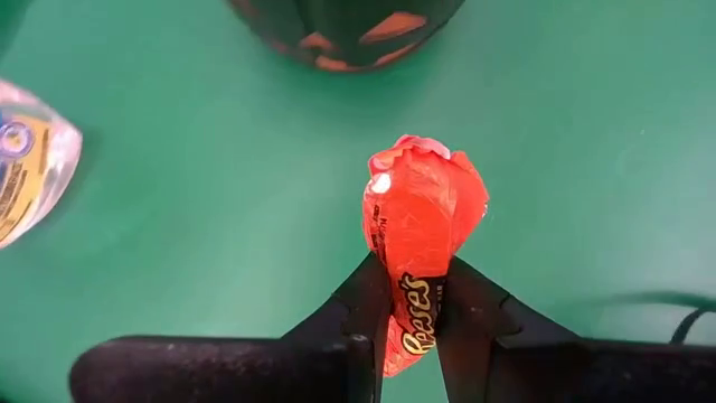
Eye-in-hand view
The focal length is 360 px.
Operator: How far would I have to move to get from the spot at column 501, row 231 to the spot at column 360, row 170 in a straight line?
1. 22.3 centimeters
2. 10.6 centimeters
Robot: 2.
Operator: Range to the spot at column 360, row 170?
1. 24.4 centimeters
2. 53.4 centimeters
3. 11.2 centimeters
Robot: 1.
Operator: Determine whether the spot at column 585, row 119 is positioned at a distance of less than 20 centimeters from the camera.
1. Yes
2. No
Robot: 2.
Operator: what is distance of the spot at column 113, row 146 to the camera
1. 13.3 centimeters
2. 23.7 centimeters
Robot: 2.
